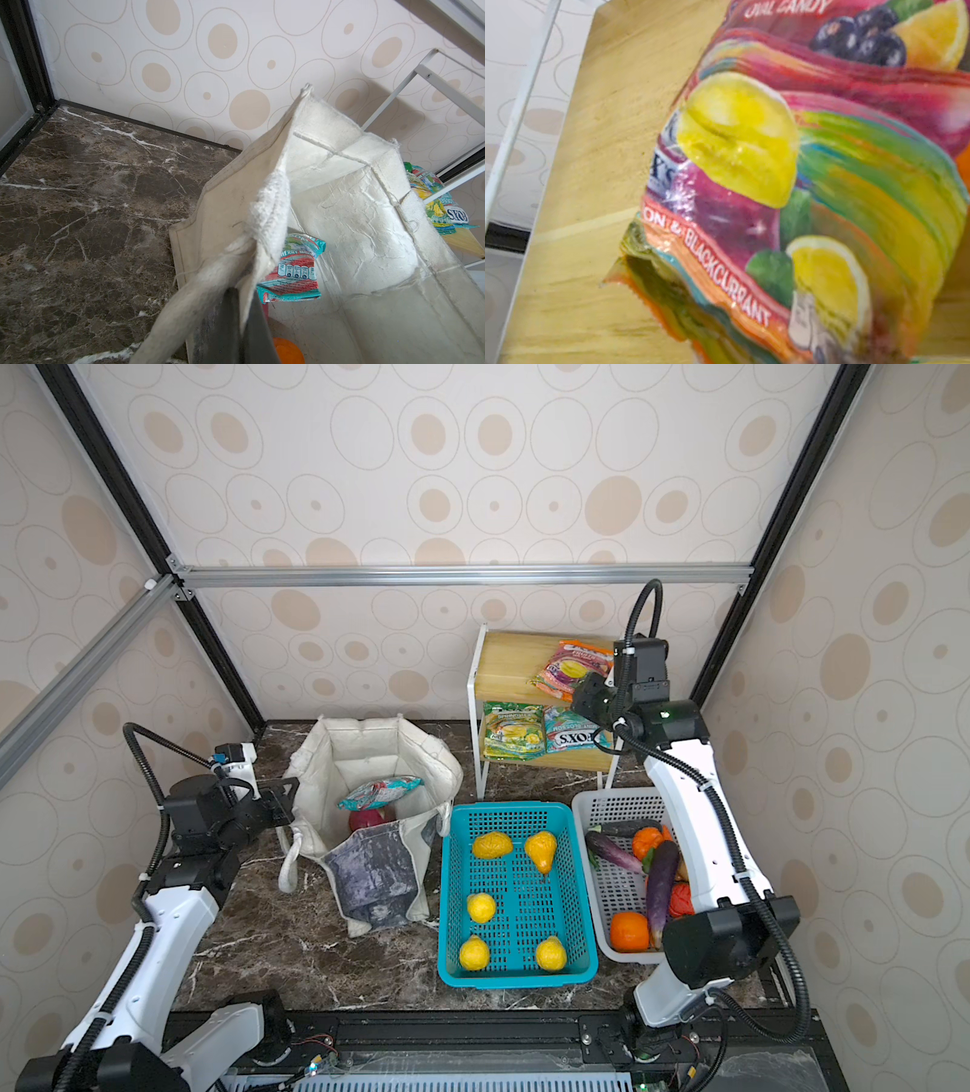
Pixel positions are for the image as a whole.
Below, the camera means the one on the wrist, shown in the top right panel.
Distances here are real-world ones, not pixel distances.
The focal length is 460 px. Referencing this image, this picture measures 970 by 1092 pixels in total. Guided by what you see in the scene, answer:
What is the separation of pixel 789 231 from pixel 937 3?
5.5 cm

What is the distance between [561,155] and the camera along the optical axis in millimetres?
284

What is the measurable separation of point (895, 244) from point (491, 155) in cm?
73.2

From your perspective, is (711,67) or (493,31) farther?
(493,31)

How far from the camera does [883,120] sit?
0.278 feet

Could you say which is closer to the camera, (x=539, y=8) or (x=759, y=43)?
(x=759, y=43)

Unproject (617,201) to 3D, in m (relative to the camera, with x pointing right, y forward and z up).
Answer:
(-0.045, 0.231, -0.007)

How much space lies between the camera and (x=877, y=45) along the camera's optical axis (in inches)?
3.59

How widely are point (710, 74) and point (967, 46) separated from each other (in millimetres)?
72

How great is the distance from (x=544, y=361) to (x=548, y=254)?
0.157ft

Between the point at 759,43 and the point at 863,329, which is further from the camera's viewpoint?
the point at 759,43

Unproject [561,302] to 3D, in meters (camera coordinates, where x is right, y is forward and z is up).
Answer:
(-0.068, 0.237, -0.048)

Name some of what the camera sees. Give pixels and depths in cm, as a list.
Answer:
- orange packet (860,118): 8.8 cm

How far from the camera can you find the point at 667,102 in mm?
230

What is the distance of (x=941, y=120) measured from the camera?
7.9 cm

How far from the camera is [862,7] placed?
0.10m

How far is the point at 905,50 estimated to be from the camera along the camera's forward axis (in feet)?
0.28

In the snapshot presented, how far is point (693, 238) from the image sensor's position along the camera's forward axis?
0.413ft
